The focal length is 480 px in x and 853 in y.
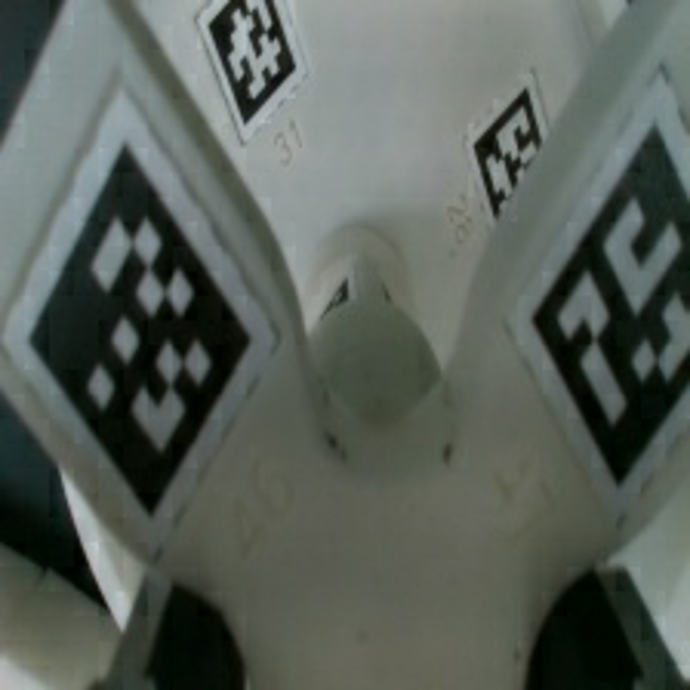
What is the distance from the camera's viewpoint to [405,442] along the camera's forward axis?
6.4 cm

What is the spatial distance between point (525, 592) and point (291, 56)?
4.93 inches

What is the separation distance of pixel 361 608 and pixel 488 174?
0.12 m

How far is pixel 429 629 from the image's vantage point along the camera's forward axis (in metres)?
0.06

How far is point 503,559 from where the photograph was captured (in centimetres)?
6.2

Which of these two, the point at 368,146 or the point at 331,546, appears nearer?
the point at 331,546

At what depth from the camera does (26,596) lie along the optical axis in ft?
0.59

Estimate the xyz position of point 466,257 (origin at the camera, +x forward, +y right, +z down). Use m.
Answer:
(0.169, 0.041, -0.016)

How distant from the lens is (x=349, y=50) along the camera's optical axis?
0.16m

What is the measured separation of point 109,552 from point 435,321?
0.416 feet

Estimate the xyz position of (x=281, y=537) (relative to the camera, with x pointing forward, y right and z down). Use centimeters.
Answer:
(6.1, -0.9, 1.4)

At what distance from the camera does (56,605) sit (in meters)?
0.18

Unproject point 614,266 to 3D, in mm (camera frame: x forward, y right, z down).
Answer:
(55, 30, -5)

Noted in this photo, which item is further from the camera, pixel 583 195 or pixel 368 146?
pixel 368 146

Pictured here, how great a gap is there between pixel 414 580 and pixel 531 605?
0.01 metres

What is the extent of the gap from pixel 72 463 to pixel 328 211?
0.376 ft

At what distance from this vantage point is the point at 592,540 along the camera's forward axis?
6.1cm

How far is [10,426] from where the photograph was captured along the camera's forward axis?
0.575ft

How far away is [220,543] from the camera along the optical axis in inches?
2.38

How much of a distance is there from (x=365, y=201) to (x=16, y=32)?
116 mm
